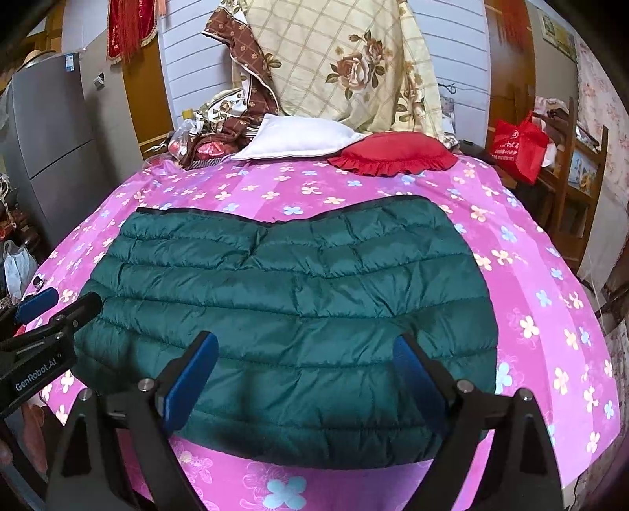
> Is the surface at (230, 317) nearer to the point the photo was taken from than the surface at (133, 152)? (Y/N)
Y
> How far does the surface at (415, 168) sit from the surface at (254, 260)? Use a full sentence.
Measured point to point, the surface at (254, 260) and the surface at (415, 168) are 22.9 inches apart.
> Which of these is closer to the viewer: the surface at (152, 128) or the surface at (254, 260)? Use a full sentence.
Of the surface at (152, 128) and the surface at (254, 260), the one in front from the camera's view is the surface at (254, 260).
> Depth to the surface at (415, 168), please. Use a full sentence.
The surface at (415, 168) has a depth from the camera of 23.0 inches.
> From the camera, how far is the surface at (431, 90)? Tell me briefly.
The depth at the surface at (431, 90) is 25.8 inches.
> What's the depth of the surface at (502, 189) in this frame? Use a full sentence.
The z-distance from the camera to the surface at (502, 189) is 19.6 inches.
